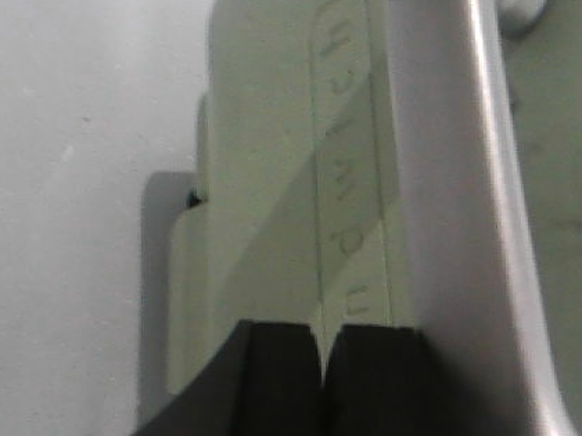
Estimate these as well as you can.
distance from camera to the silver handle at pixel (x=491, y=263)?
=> 10.2 centimeters.
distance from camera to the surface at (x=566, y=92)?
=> 13.4 centimeters.
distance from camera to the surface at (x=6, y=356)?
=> 29.1 centimeters.
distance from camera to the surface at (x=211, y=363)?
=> 9.9 centimeters.
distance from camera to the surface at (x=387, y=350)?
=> 10.5 centimeters.
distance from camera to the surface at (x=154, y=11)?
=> 37.6 centimeters.
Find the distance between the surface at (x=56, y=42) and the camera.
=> It's 34.0 centimeters away.
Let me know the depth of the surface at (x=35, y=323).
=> 30.0 centimeters, roughly.
